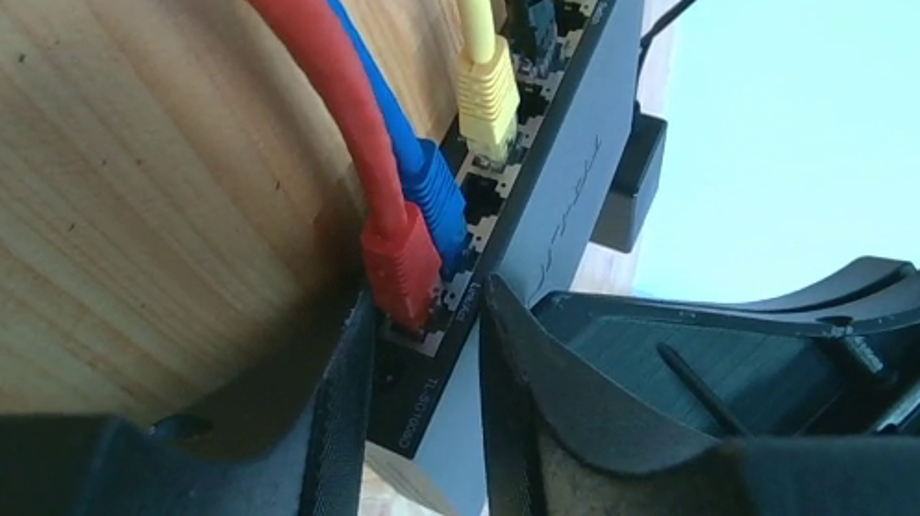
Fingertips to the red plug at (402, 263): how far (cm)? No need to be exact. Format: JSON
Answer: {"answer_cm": 3}
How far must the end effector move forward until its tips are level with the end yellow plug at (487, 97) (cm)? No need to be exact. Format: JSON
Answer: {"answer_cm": 3}
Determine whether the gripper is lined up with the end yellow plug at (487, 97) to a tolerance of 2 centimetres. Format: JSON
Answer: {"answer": false}
